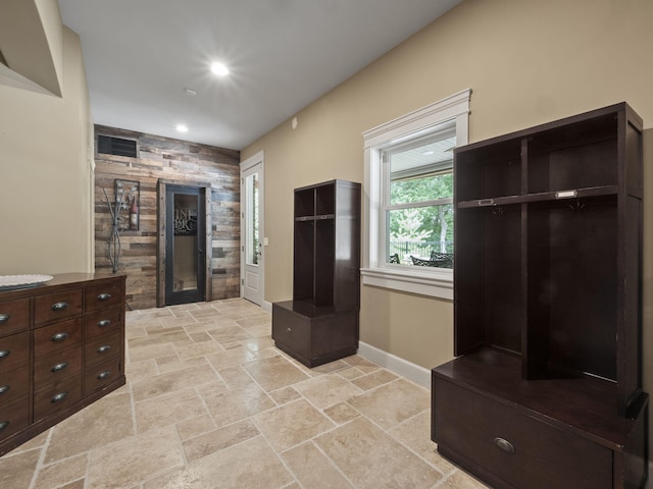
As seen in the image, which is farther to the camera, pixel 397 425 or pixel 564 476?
pixel 397 425

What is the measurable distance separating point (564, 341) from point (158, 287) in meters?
5.52

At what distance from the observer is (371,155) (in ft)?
9.91

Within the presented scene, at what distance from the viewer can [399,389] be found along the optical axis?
246 cm

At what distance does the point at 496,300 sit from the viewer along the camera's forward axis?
79.8 inches

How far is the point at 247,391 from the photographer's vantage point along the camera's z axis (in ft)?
7.98

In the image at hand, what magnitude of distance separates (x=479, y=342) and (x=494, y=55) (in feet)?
6.44

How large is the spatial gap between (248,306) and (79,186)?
3250 mm

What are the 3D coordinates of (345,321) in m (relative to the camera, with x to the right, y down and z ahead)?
(0.19, 0.78, 3.08)

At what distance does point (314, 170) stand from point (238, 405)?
2.76 meters

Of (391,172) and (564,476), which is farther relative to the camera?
(391,172)

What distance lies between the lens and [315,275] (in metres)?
3.32

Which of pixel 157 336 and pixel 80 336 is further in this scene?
pixel 157 336

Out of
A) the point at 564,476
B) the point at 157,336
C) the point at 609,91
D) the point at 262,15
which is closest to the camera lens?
the point at 564,476

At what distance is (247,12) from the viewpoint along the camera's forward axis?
7.80ft

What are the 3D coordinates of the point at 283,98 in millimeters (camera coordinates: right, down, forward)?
(-547, -1846, 3824)

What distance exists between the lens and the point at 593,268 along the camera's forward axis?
1.60 metres

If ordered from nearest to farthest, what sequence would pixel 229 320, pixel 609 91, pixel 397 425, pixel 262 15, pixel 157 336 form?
pixel 609 91
pixel 397 425
pixel 262 15
pixel 157 336
pixel 229 320

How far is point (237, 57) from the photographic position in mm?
2963

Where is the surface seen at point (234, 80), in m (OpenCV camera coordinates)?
(-1.04, -1.85, 3.43)

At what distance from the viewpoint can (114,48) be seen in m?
2.86

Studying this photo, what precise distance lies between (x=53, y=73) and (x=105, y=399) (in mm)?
2526

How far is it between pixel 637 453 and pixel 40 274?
3.86 m
